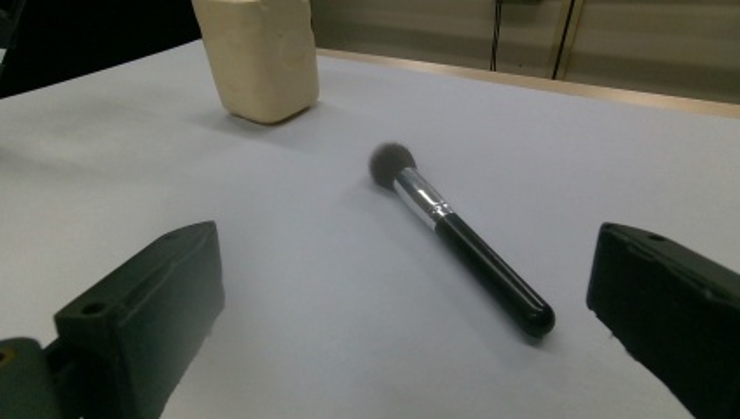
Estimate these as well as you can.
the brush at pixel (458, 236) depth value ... 207 millimetres
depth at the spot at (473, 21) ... 1376 millimetres
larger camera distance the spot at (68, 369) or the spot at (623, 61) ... the spot at (623, 61)
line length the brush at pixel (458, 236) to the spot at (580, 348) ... 76 millimetres
